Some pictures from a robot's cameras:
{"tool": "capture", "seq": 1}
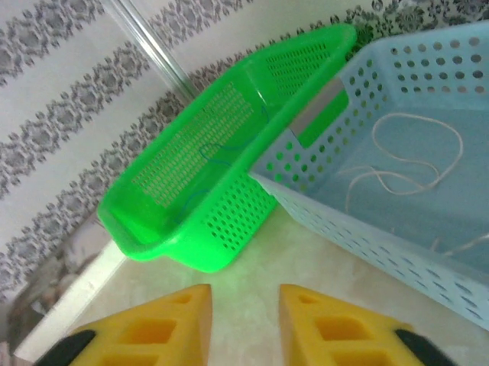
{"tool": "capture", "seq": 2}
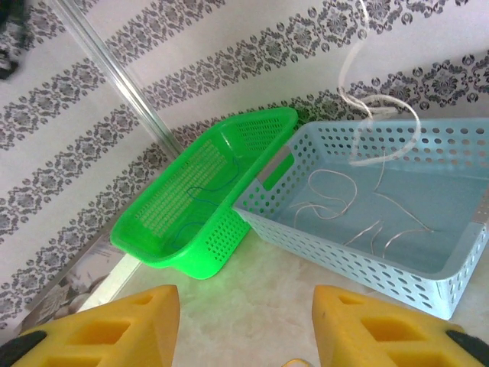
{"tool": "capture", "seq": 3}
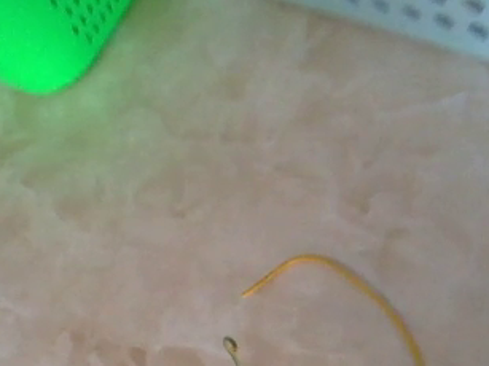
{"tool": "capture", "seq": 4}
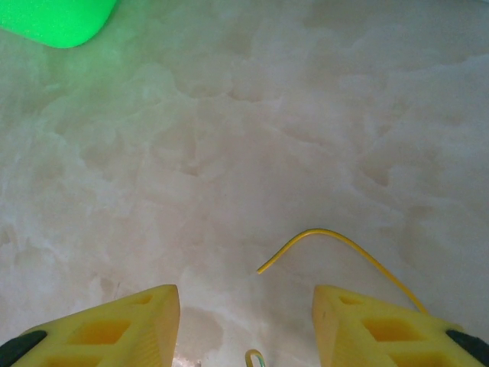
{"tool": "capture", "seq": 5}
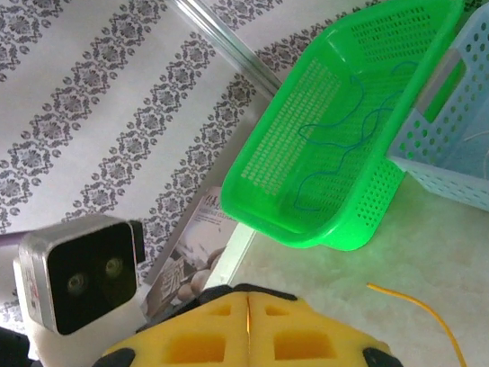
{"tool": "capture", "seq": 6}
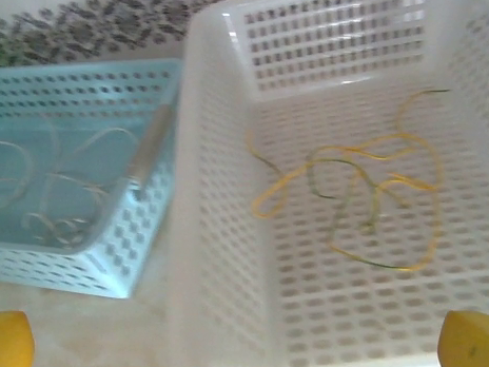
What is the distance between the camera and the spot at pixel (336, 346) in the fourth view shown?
Somewhere near 7.3 centimetres.
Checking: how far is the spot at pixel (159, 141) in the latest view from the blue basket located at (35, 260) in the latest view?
About 12.3 centimetres.
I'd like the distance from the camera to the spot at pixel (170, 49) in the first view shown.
Depth: 66.9 centimetres.
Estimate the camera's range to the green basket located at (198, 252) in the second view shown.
I'd say 42.4 centimetres.
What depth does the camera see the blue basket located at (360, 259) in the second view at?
About 28.8 centimetres.
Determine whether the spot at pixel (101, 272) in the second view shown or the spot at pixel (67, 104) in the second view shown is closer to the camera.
It's the spot at pixel (101, 272) in the second view shown.
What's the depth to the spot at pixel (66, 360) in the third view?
Roughly 28.4 centimetres.
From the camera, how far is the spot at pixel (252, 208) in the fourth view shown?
About 13.7 centimetres.
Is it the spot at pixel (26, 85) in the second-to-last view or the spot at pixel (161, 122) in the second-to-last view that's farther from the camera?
The spot at pixel (161, 122) in the second-to-last view is further away.
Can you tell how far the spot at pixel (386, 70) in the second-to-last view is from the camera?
I'd estimate 56.5 centimetres.
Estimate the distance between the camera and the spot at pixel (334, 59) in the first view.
That's 31.9 centimetres.
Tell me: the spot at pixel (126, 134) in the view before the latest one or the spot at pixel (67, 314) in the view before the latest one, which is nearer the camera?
The spot at pixel (67, 314) in the view before the latest one is closer.
